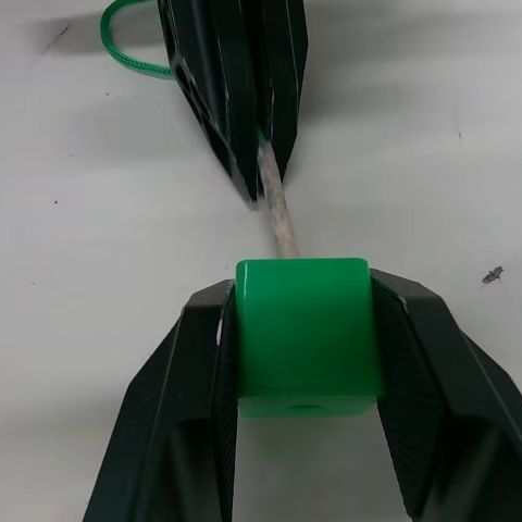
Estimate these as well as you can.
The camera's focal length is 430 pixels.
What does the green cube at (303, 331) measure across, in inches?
Roughly 1.0 in.
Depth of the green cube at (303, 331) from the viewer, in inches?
3.1 in or so.
